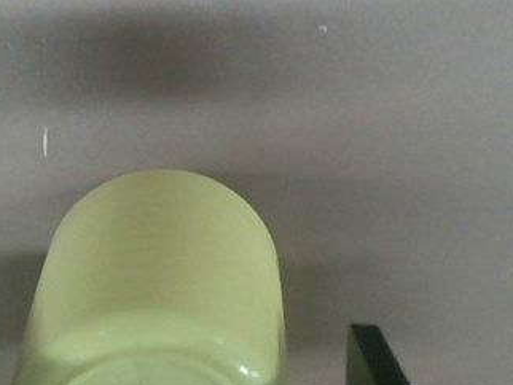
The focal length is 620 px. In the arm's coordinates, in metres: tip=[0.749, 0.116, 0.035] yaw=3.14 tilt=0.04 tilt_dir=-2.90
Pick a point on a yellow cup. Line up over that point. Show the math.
Yellow cup: pixel (158, 288)
Going straight down, the gripper lands at: (176, 339)
Error right in the picture ~ -0.002 m
Error up in the picture ~ 0.028 m
Picture right, in the arm's axes = (cos(yaw), sin(yaw)) = (cos(3.14), sin(3.14)) = (-1.000, 0.002)
Picture up, in the arm's axes = (-sin(yaw), cos(yaw)) = (-0.002, -1.000)
Move = error right * picture right + error up * picture up = -0.002 * (-1.000, 0.002) + 0.028 * (-0.002, -1.000) = (0.002, -0.028) m
Target = tip + move = (0.749, 0.116) + (0.002, -0.028) = (0.751, 0.088) m
Distance to move = sqrt(0.002**2 + (-0.028)**2) = 0.028 m
Lined up already (within 0.02 m)? 0.028 >= 0.02, so no
